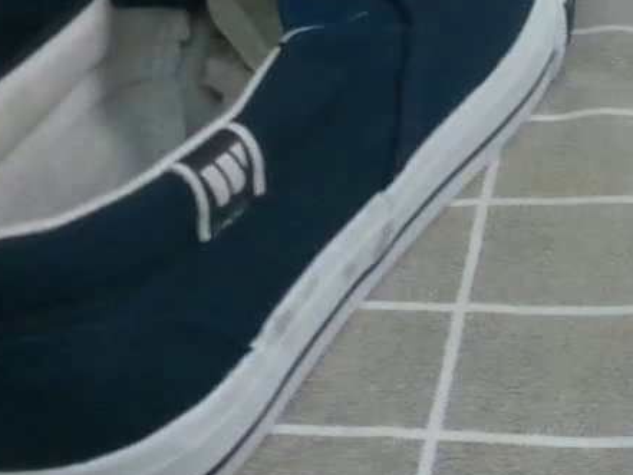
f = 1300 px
farther from camera: the spot at column 66, row 373 or the spot at column 177, row 88?
The spot at column 177, row 88.
farther from camera: the spot at column 157, row 342 or the spot at column 227, row 22?
The spot at column 227, row 22.
Tell me the distance from the viewpoint to the spot at column 561, row 256.
0.319 m.
What's the depth of the spot at column 388, row 76 in this frame?
0.311 m.
Find the real distance, not the image one, between the spot at column 483, row 147 and the spot at column 177, row 88.
0.078 m.
how far is the spot at column 66, row 373 from the spot at column 157, row 342 in real life
0.017 m.
What's the range from the camera to the spot at column 483, row 147?
0.342 m.
From the spot at column 561, row 256, how far is the spot at column 388, row 76?
0.061 m.
